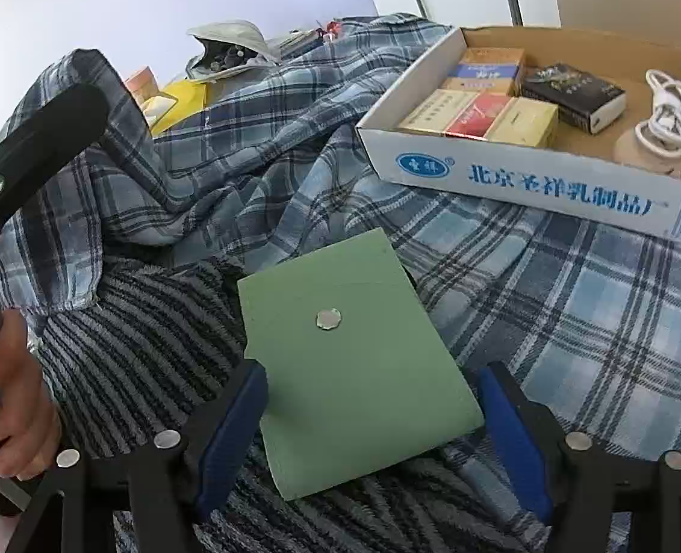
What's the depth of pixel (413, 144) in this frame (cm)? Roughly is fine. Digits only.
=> 18
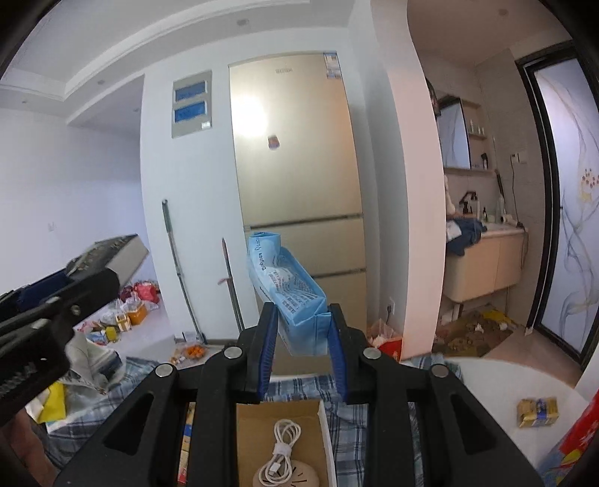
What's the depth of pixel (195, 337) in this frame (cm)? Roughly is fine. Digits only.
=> 170
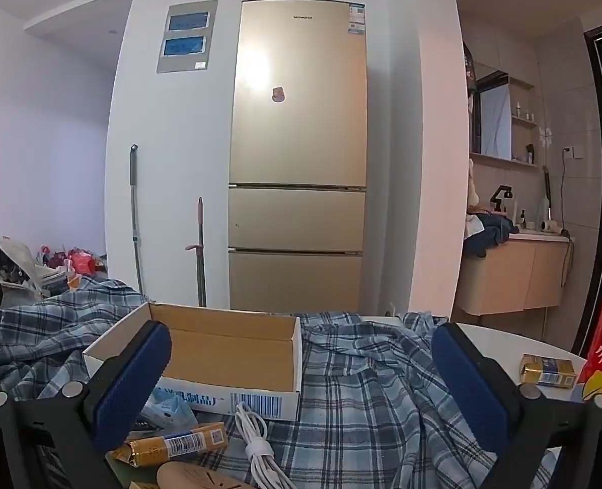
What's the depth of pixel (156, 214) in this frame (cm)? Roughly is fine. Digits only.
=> 168
